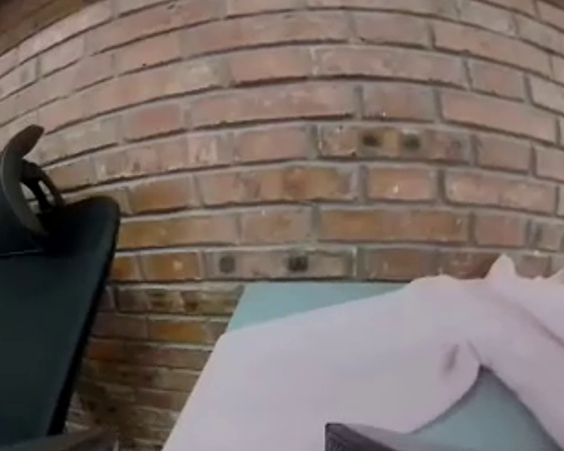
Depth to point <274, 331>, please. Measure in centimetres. 25.0
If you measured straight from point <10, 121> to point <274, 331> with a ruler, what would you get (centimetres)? 65.2
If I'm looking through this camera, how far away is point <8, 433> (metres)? 0.154
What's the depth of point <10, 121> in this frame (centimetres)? 40.5
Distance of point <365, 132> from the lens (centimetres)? 40.3
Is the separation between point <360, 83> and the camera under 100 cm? Yes.
